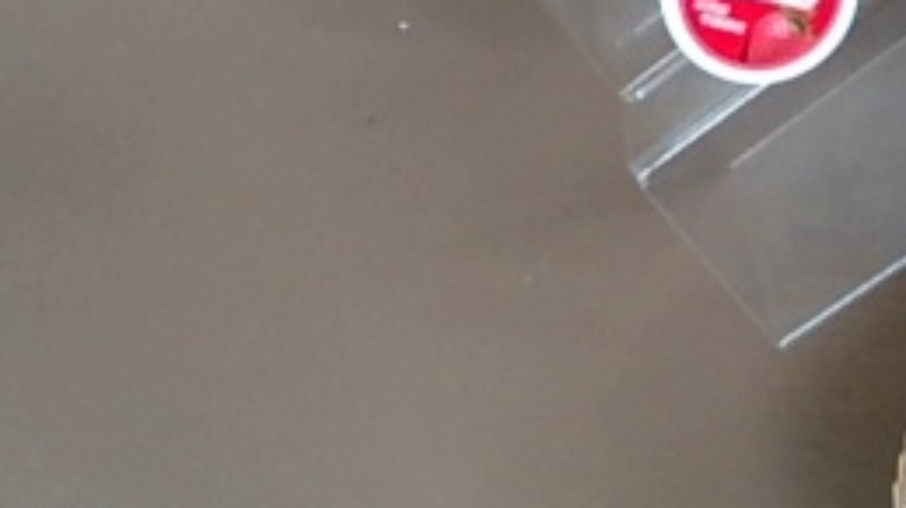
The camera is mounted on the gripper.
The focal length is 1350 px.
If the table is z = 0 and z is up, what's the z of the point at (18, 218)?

0.0 inches

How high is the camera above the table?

20.7 inches

